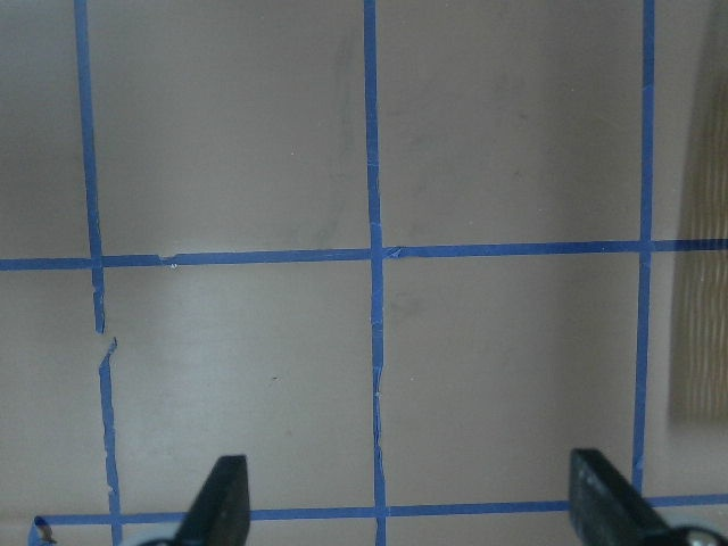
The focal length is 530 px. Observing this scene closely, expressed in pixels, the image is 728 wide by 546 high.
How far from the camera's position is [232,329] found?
0.47 metres

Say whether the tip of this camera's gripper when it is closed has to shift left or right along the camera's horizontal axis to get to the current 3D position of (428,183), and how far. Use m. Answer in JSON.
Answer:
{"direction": "right", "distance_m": 0.042}

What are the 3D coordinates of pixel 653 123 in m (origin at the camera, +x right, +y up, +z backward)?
(0.247, 0.129, -0.455)

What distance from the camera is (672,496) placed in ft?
1.61

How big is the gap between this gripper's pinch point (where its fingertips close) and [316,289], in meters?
0.32

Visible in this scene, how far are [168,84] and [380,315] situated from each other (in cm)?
26.8

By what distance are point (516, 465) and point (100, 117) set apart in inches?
18.87

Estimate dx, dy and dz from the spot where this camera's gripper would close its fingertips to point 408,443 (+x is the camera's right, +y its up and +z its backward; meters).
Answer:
(0.027, -0.098, -0.323)

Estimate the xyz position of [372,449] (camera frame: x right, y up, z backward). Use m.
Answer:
(0.006, -0.162, -0.483)

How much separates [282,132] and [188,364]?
0.22 metres

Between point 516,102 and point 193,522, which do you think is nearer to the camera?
point 193,522

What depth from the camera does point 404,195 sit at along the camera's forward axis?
459 mm

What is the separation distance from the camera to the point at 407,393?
1.569 ft

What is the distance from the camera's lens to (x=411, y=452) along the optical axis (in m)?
0.48

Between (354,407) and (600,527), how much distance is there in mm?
364

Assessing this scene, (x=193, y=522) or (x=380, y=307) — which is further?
(x=380, y=307)

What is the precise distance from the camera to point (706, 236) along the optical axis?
46.6 centimetres

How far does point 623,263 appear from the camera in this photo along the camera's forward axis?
46.8 cm

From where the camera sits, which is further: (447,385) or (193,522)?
(447,385)

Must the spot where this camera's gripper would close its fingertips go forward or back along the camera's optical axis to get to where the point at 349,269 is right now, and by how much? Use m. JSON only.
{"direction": "forward", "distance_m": 0.305}

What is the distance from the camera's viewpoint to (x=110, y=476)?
0.48 m

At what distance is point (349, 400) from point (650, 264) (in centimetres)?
29.4

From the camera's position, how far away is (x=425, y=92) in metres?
0.45

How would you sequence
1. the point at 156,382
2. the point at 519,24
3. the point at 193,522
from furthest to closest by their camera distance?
the point at 156,382 > the point at 519,24 > the point at 193,522

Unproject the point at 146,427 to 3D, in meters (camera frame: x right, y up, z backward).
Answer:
(-0.199, -0.139, -0.478)

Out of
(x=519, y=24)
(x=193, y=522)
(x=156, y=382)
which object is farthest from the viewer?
(x=156, y=382)

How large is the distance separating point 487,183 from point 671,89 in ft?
0.58
